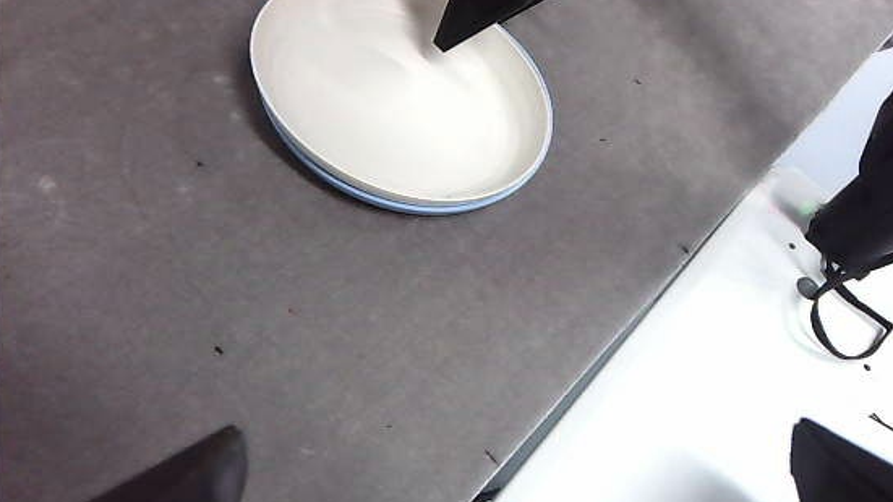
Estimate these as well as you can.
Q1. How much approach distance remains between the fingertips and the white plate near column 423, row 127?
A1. Roughly 16.0 inches ahead of the tips.

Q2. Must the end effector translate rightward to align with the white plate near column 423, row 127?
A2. No.

